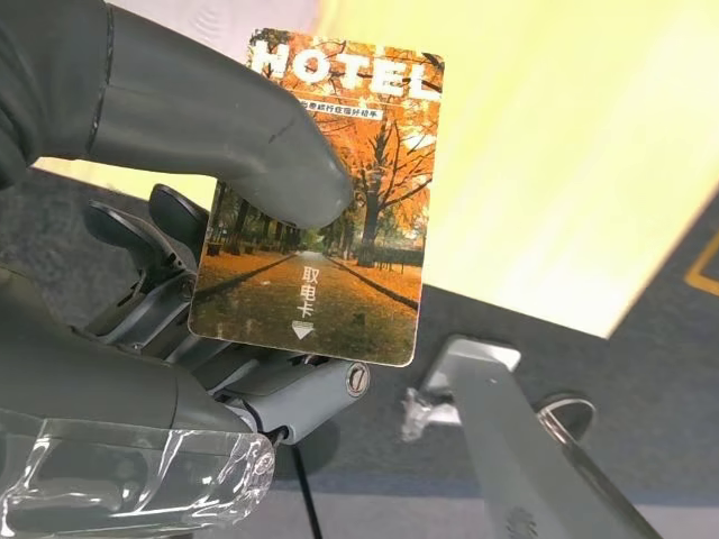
Q1. What's the distance to the room key card @ <340, 286> from the camera position, in m? Format: JSON
A1. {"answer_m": 0.122}

Q2. Q: distance between the surface at <694, 71> and the room key card @ <340, 286>, in m? Format: JSON
A2. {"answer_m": 0.409}

Q3. In this picture, how far from the camera is the surface at <491, 244>, in m? Format: JSON
A3. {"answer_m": 0.409}

Q4. Which is nearer in depth, the surface at <694, 71> or the surface at <312, 314>? Format: JSON
A4. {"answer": "surface at <312, 314>"}

Q5. How far does the surface at <711, 283> sit from the surface at <630, 188>, in m? Format: JSON
A5. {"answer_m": 1.828}

Q6. How much farther than the surface at <519, 121> is the surface at <630, 188> from the camera, in m? Format: JSON
A6. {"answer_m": 0.070}

Q7. The surface at <711, 283>: more than 4 metres from the lens or not? Format: JSON
A7. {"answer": false}

